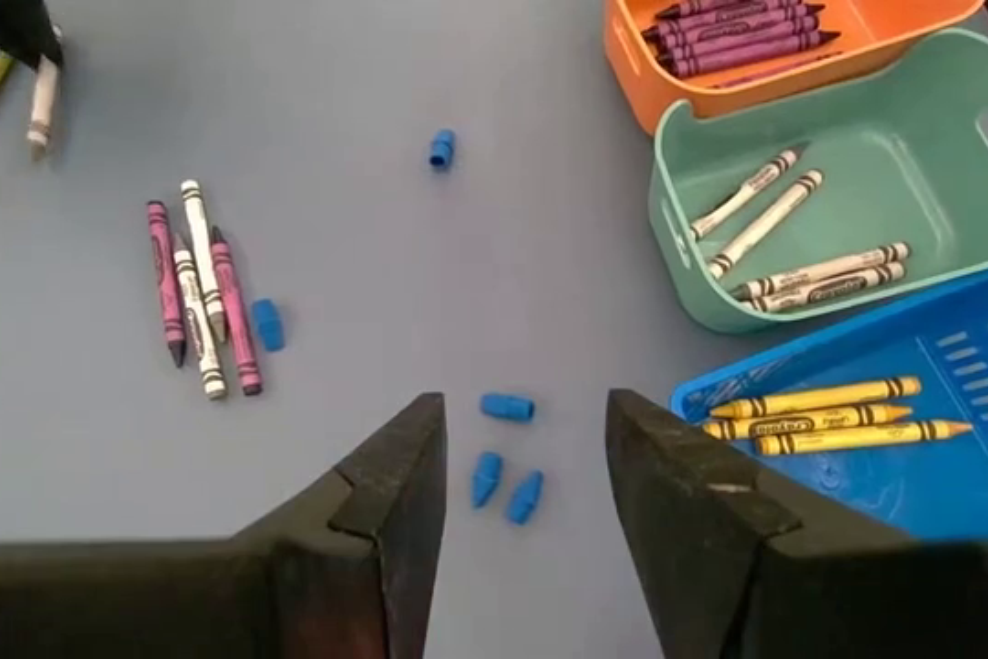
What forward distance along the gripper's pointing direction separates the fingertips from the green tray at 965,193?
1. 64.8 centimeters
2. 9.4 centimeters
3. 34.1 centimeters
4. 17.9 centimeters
4.

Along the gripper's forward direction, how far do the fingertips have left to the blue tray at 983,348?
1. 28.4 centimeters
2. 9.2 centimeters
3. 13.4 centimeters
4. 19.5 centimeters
3.

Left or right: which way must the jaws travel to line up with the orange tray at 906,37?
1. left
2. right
2.

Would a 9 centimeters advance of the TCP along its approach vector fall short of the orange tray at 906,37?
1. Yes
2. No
1.

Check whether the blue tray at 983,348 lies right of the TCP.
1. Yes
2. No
1.

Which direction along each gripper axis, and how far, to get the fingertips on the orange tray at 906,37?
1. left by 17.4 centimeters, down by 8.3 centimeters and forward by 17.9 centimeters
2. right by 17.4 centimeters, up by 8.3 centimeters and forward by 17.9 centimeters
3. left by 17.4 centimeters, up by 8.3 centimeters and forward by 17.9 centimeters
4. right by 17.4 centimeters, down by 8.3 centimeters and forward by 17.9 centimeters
2.

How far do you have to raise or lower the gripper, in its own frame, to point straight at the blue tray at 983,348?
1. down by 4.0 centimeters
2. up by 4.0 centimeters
1.

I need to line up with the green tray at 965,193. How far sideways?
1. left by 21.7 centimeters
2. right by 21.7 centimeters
2.

